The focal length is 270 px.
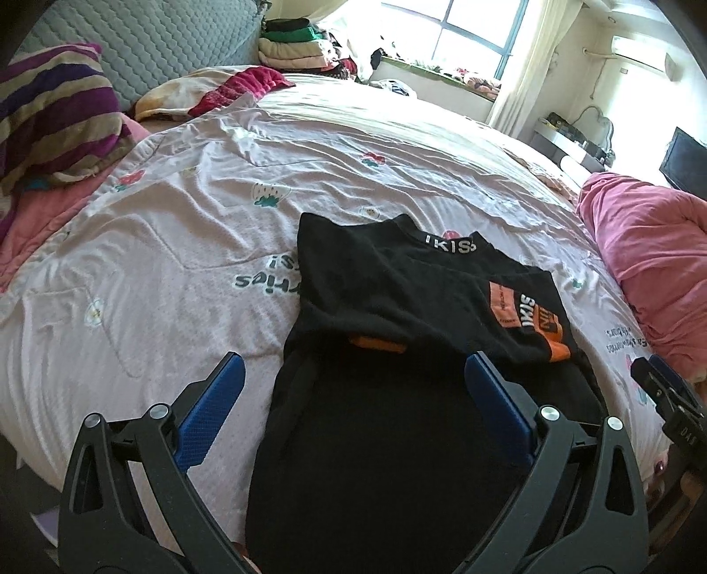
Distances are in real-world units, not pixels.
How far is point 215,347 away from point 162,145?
47.1 cm

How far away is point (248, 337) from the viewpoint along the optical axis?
8.34 inches

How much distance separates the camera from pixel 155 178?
0.332m

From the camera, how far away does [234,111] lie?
1.696ft

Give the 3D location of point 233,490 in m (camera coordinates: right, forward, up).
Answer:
(-0.080, 0.130, -0.141)

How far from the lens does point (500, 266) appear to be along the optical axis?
373 mm

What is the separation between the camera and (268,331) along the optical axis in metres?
0.223

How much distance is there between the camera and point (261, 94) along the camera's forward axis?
2.397 ft

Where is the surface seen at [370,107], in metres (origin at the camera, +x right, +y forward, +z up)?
(0.068, 0.904, 0.676)

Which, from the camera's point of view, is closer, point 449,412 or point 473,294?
point 449,412

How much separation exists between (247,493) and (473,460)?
0.173m

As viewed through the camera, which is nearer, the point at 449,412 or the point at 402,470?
the point at 402,470

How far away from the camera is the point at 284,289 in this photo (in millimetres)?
259

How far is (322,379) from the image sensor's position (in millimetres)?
197

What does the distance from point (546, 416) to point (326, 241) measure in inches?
10.06

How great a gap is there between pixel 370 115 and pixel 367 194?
59.7 cm

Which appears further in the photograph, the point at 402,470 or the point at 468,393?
the point at 468,393
